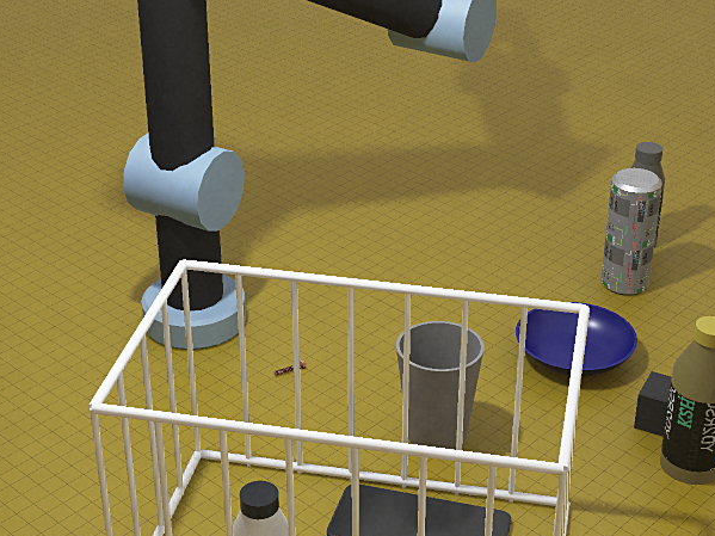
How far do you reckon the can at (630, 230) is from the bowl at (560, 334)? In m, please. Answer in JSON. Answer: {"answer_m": 0.14}
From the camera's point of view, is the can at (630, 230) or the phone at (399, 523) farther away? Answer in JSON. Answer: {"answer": "can"}
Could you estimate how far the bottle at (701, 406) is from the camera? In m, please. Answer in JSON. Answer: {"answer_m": 1.19}
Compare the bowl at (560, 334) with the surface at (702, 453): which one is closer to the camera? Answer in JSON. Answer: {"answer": "surface at (702, 453)"}
